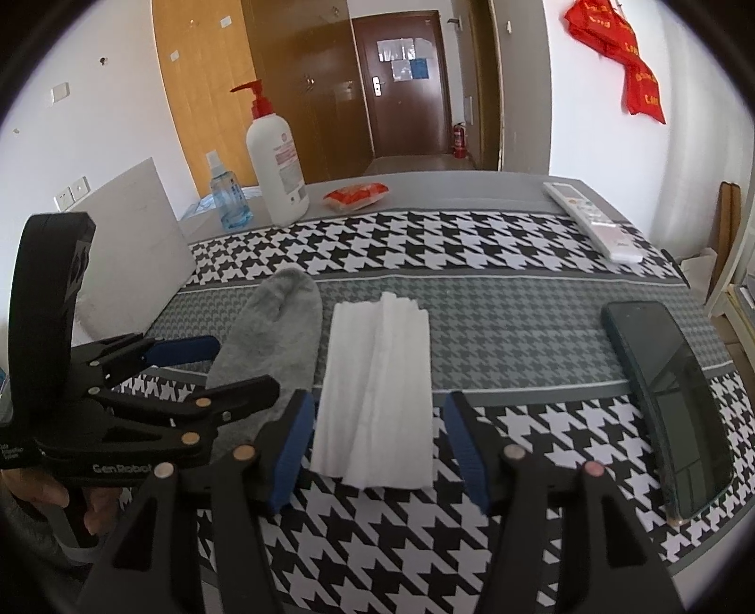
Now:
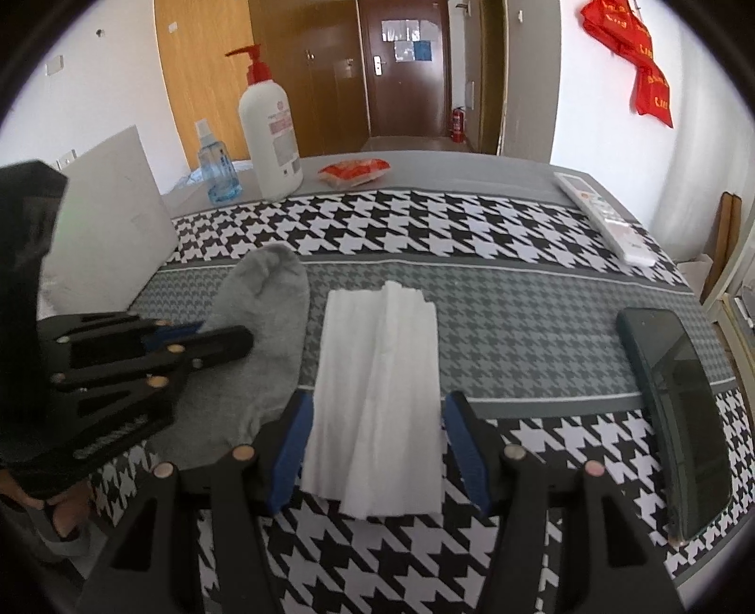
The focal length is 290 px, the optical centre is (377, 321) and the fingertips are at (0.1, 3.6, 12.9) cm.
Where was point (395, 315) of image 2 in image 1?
[390, 320]
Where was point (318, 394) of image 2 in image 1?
[325, 391]
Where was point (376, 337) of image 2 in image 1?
[375, 340]
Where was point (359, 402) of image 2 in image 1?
[360, 395]
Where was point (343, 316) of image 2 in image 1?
[346, 325]
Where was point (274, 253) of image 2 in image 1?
[286, 273]
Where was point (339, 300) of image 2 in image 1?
[342, 312]
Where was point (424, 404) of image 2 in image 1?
[417, 395]
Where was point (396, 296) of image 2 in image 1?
[391, 304]
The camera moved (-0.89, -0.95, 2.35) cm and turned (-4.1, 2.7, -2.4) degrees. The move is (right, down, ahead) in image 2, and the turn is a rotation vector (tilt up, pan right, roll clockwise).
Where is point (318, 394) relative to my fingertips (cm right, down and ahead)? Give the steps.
Match in image 1: (325, 391)
Lens distortion: small
With the camera's turn undone = (325, 391) rotated by (4.1, -2.7, 2.4) degrees = (309, 367)
Disparity in y = 367 − 394 = -27 px
Pixels from centre = 367 − 321 = 46 px
Depth = (focal length × move down − pixels from centre × move ahead) ÷ disparity = (290 × (-0.95) − 46 × 2.35) ÷ (-27) = (-275.5 − 108.1) ÷ (-27) = -383.6 ÷ (-27) = 14.2 cm
Right of the camera ≈ -3.0 cm
Down from the camera ≈ 3.7 cm
Offset = (right, down, depth) − fingertips = (-3.0, 3.7, 14.2) − (0.1, 3.6, 12.9) = (-3.1, 0.1, 1.3) cm
Would closing now pinch that exact spot? maybe
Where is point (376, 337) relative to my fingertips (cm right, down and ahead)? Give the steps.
Match in image 1: (375, 340)
Lens distortion: small
With the camera's turn undone = (375, 340) rotated by (4.1, -2.7, 2.4) degrees = (361, 319)
Disparity in y = 319 − 337 = -18 px
Pixels from centre = 319 − 321 = -2 px
Depth = (focal length × move down − pixels from centre × move ahead) ÷ disparity = (290 × (-0.95) − (-2) × 2.35) ÷ (-18) = (-275.5 − (-4.7)) ÷ (-18) = -270.8 ÷ (-18) = 15.0 cm
Right of the camera = (x − centre x) × depth ÷ focal length = (376 − 377) × 15.0 ÷ 290 = -0.1 cm
Down from the camera = (y − centre y) × depth ÷ focal length = (337 − 321) × 15.0 ÷ 290 = 0.8 cm
Offset = (right, down, depth) − fingertips = (-0.1, 0.8, 15.0) − (0.1, 3.6, 12.9) = (-0.2, -2.8, 2.1) cm
Would closing now pinch that exact spot? no
